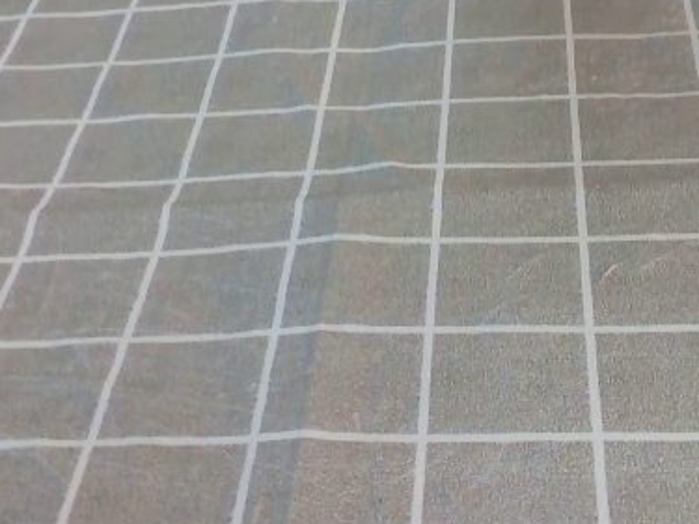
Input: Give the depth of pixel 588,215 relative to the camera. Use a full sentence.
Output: Pixel 588,215 sits 39.5 centimetres from the camera.
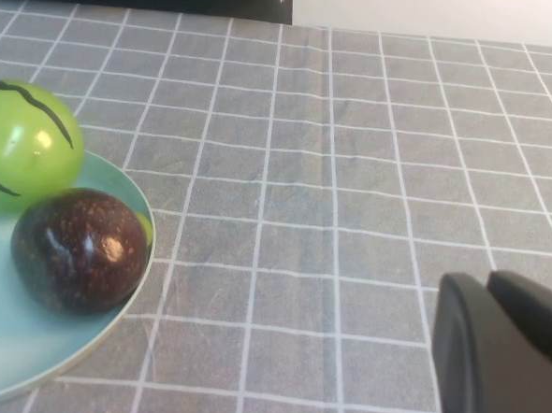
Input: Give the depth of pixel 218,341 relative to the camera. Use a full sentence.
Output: Pixel 218,341 sits 33.1 centimetres from the camera.
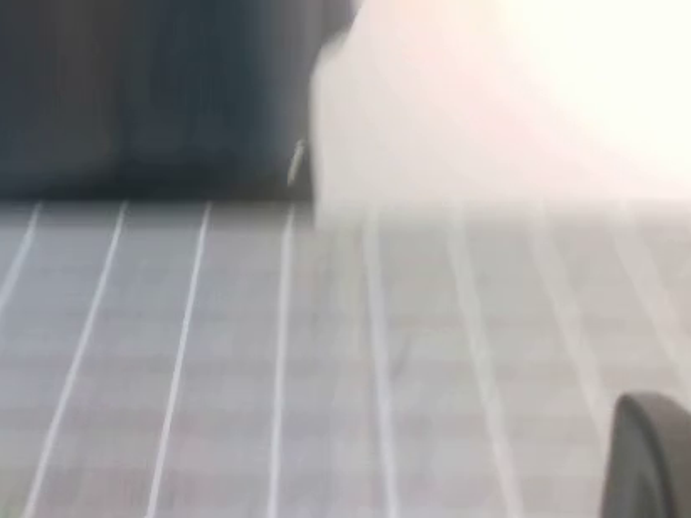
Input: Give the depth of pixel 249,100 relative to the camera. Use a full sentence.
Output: Pixel 249,100 sits 62.0 centimetres from the camera.
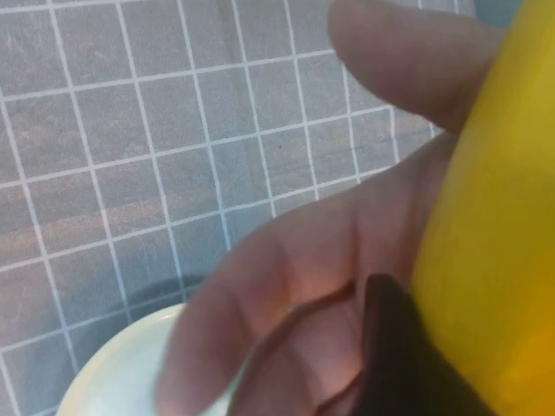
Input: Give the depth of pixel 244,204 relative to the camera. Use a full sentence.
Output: Pixel 244,204 sits 41.5 centimetres from the camera.
